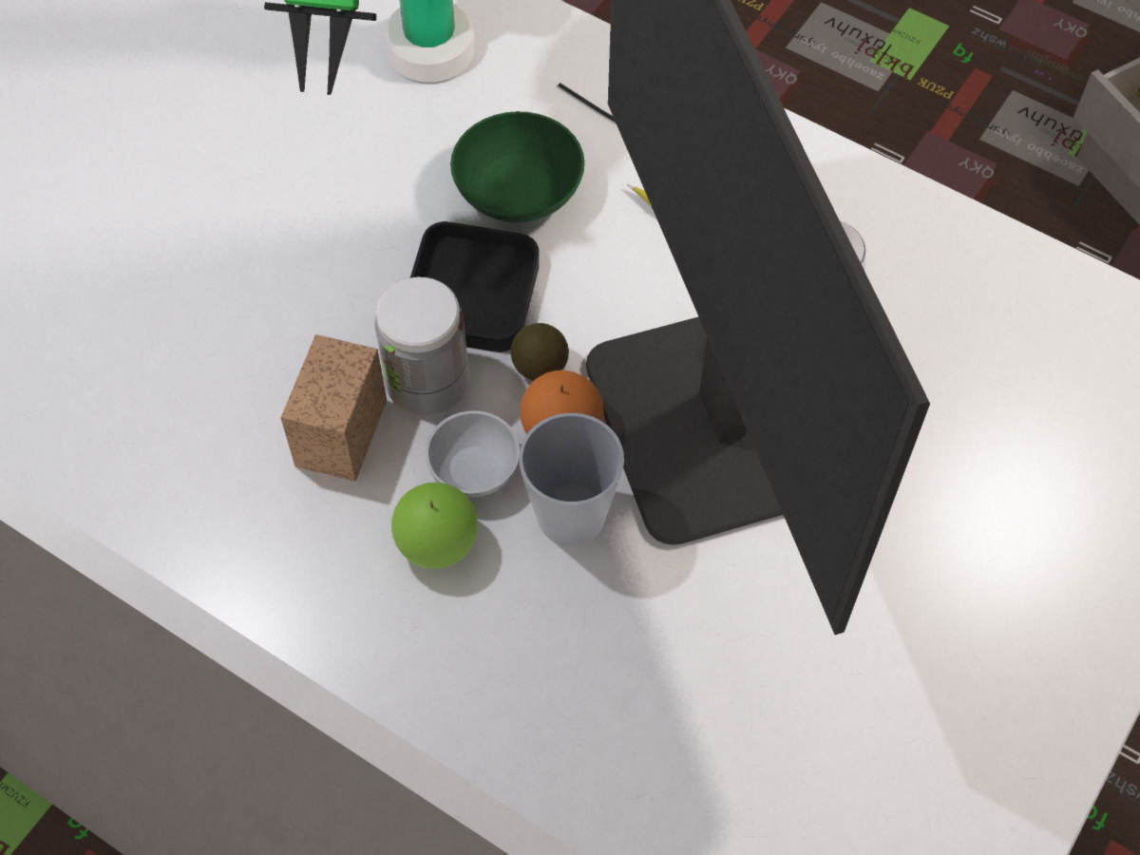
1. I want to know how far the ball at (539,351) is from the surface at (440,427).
~0.11 m
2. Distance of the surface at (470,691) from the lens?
~1.39 m
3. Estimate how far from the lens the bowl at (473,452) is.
~1.50 m
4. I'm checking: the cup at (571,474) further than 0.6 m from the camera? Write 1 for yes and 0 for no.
1
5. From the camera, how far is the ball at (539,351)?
~1.50 m
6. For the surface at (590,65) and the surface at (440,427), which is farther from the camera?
The surface at (590,65)
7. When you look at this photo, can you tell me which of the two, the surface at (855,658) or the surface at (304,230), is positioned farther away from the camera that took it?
The surface at (304,230)
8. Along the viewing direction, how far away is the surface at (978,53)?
~2.78 m
